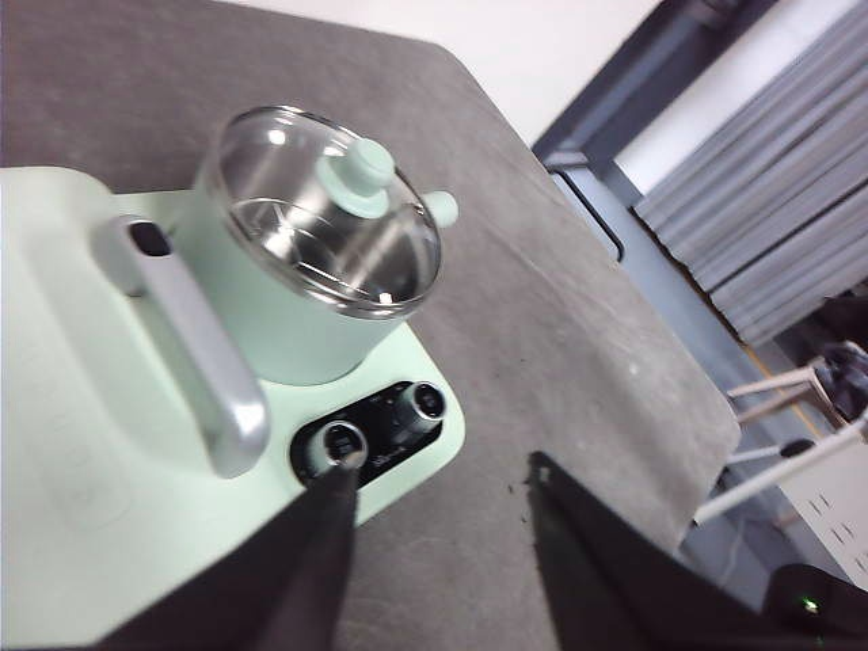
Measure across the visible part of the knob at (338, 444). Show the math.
Real span ≈ 3.7 cm
Endpoints: (307, 451), (366, 439)
Span in the image = √((366 − 307)² + (451 − 439)²) = 60 px
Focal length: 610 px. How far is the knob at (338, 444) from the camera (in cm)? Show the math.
Depth = focal length × real span ÷ span in the image = 610 × 3.7 ÷ 60 = 37.6 cm
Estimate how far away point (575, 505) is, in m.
0.097
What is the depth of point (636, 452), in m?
0.690
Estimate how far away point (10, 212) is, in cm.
31.5
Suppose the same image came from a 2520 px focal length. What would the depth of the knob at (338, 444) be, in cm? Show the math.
Depth = focal length × real span ÷ span in the image = 2520 × 3.7 ÷ 60 = 155.4 cm
